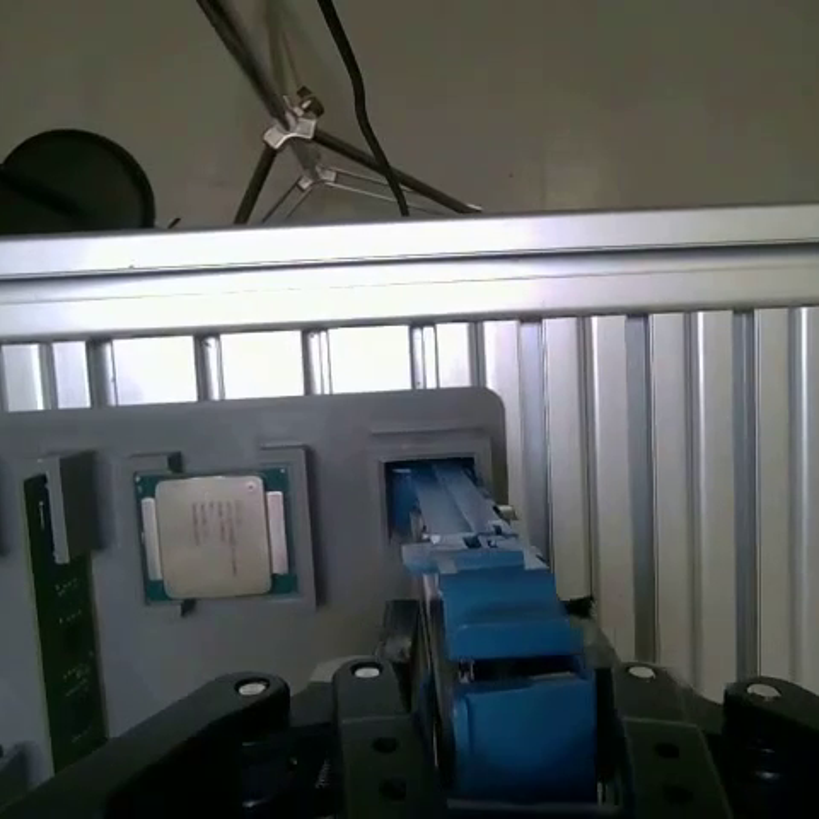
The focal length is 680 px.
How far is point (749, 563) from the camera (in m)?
0.259
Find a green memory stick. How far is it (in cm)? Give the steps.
Pixel: (60, 633)
Edge pixels: (38, 625), (94, 620)
Apparent size = sqrt((94 - 38)**2 + (625 - 620)**2) = 56 px
Actual size ~ 1.9 cm
Distance = focal length * actual size / apparent size = 680 * 1.9 / 56 = 23.1 cm
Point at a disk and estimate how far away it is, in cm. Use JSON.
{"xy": [476, 582], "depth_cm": 12.1}
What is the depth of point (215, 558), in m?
0.233
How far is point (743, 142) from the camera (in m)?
1.047
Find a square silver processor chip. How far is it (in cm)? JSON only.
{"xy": [214, 534], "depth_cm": 23.2}
